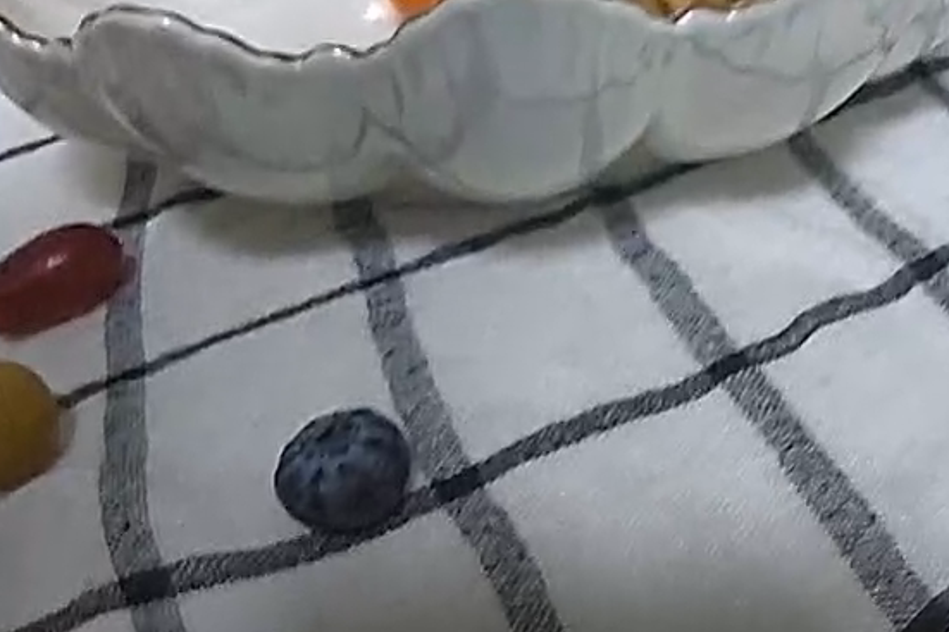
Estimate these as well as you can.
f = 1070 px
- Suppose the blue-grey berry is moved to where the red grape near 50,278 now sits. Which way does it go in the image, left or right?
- Left
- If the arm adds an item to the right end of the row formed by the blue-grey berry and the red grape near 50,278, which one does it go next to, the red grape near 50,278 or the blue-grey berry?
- The blue-grey berry
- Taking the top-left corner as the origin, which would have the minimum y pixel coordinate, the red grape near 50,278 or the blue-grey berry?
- The red grape
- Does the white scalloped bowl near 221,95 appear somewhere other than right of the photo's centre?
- Yes
